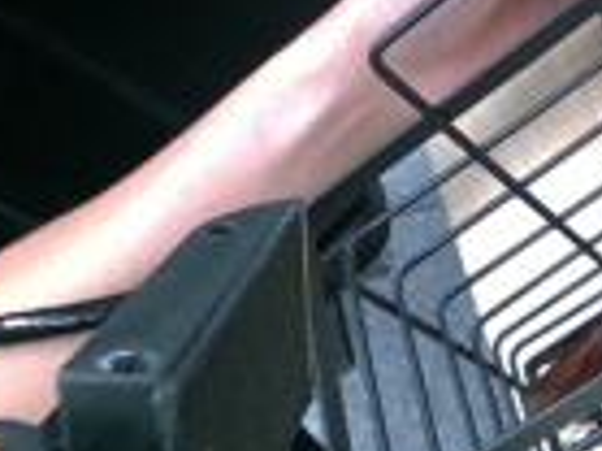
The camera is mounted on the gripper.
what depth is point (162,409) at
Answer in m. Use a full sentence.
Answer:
The z-distance from the camera to point (162,409) is 0.070 metres.
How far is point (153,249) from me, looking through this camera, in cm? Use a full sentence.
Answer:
From the lens, point (153,249) is about 35.3 centimetres away.
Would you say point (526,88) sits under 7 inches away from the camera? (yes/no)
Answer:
no
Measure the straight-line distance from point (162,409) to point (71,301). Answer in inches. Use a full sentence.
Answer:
In the real scene, point (162,409) and point (71,301) are separated by 11.8 inches, point to point.
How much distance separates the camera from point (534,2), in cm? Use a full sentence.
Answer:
In camera coordinates, point (534,2) has a depth of 30.7 centimetres.
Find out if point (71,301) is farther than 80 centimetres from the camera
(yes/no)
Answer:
no
